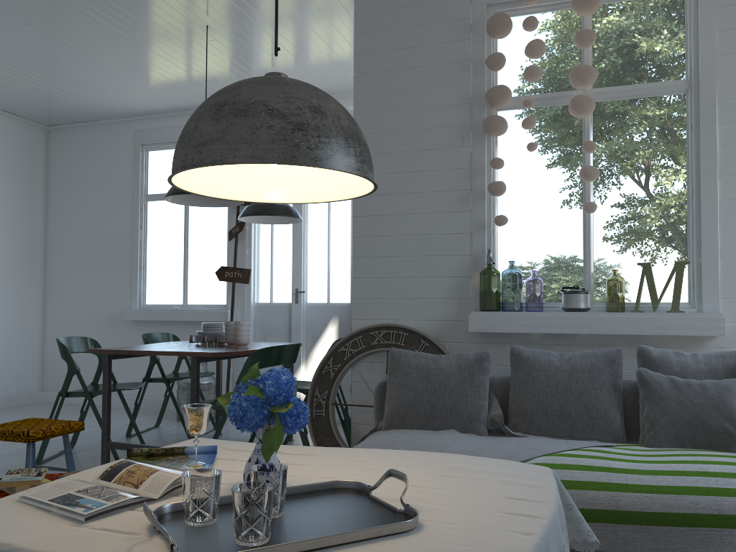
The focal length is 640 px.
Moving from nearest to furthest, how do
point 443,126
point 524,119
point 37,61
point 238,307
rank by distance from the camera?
point 524,119 → point 443,126 → point 37,61 → point 238,307

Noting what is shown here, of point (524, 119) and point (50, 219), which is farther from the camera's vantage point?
point (50, 219)

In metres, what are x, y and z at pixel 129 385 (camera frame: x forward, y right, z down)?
(5.40, -2.03, 0.83)

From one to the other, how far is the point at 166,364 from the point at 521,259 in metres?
5.12

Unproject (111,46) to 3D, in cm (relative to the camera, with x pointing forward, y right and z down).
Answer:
(594, -239, -225)

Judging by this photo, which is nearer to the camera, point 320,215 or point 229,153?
point 229,153

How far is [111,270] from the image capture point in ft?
26.7

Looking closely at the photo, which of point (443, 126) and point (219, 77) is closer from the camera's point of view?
point (443, 126)

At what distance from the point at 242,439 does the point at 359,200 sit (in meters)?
2.76

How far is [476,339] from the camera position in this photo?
428cm

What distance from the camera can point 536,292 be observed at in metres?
13.4

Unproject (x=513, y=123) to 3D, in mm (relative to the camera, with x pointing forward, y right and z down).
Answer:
(4314, 985, -1107)

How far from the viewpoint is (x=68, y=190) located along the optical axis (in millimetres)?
8414

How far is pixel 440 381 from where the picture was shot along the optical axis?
3701 mm

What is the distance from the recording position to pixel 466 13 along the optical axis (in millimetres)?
4376

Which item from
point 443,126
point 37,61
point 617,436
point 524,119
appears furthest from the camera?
point 37,61

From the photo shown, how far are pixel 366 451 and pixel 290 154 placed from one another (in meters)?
1.21

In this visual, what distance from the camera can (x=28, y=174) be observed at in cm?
827

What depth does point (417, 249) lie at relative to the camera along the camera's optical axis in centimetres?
443

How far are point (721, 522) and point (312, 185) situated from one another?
2.06 m

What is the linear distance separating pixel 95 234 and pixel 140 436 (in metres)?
3.65

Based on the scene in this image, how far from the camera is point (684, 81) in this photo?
398 cm

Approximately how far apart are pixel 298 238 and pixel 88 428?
118 inches
